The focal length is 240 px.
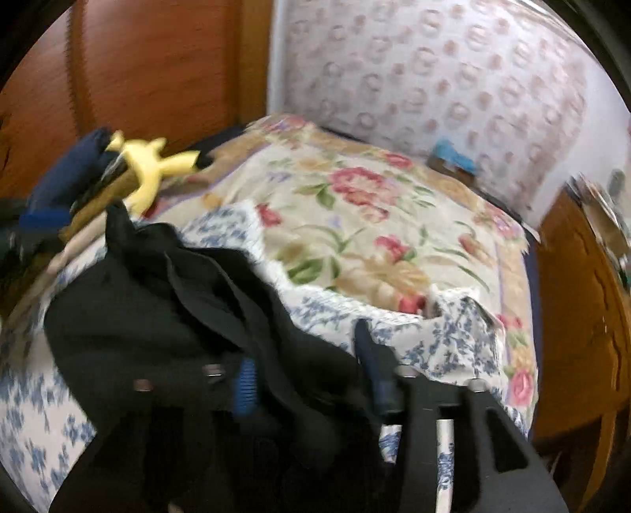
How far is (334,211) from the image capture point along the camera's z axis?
713mm

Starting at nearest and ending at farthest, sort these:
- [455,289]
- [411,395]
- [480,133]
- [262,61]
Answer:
[411,395] < [455,289] < [480,133] < [262,61]

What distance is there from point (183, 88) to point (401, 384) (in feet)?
3.61

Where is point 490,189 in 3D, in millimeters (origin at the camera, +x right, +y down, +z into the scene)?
(1299, -514, 1325)

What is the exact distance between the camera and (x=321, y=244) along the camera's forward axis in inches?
23.93

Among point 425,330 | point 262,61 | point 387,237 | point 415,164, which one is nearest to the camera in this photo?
point 425,330

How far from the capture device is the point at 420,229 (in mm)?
718

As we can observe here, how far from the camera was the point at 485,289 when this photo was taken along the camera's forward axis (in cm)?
58.1

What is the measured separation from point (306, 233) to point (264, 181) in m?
0.29

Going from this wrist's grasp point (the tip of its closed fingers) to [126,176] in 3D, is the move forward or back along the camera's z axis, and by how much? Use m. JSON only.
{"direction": "forward", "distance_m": 0.098}

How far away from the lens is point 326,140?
106.0cm

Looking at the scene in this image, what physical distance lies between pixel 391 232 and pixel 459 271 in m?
0.24

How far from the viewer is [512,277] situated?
632mm

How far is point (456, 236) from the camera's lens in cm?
72.2

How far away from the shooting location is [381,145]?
64.56 inches

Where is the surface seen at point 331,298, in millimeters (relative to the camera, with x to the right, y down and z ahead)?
(47, 77, 503)

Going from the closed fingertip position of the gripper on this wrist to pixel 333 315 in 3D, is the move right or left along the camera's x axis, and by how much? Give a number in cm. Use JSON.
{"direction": "right", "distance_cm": 4.7}

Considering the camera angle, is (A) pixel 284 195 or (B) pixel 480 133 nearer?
(A) pixel 284 195

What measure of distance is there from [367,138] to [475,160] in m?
0.83

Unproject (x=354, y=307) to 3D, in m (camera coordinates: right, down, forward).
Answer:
(0.095, 0.094, 0.488)

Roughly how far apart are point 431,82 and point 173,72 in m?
1.50

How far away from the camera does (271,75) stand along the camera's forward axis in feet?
5.38

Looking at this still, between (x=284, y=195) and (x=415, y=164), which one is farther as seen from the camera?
(x=415, y=164)

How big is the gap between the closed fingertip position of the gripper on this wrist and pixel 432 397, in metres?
0.08

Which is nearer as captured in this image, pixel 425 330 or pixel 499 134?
pixel 425 330

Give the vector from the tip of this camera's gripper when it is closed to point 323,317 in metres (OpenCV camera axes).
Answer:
(0.029, 0.073, 0.333)

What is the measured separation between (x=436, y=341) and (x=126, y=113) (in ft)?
3.64
